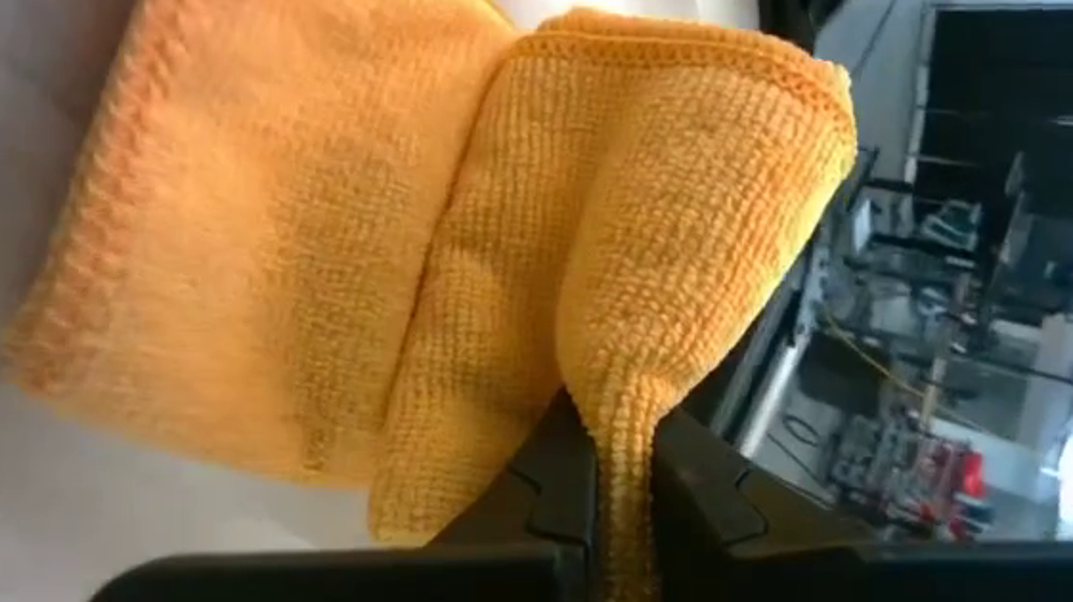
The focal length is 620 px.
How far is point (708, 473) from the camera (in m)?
0.07
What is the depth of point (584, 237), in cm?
10.2
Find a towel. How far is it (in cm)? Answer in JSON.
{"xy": [425, 215], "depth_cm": 11.4}
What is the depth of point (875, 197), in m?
4.19
